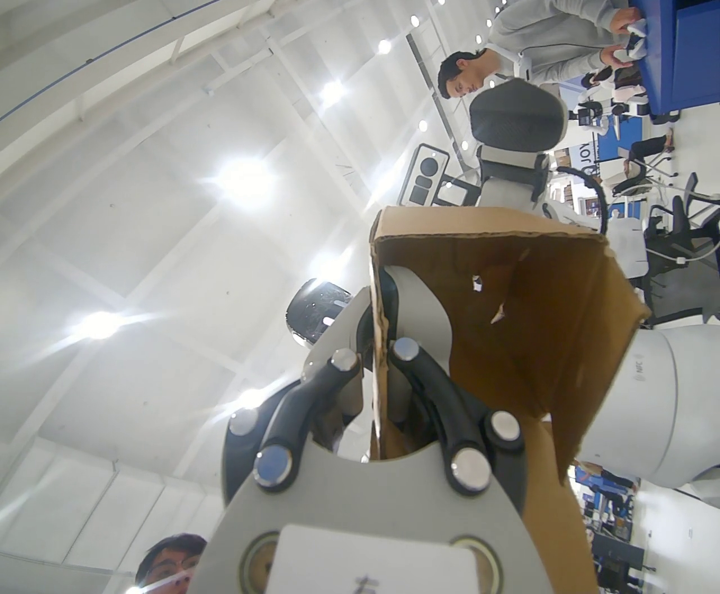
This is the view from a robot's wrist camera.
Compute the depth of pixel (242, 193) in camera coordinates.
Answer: About 3.63 m.
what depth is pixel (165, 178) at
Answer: Estimated at 3.16 m.
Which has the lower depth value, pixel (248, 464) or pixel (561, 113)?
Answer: pixel (248, 464)
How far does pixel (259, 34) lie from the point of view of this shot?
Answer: 3.49 m.
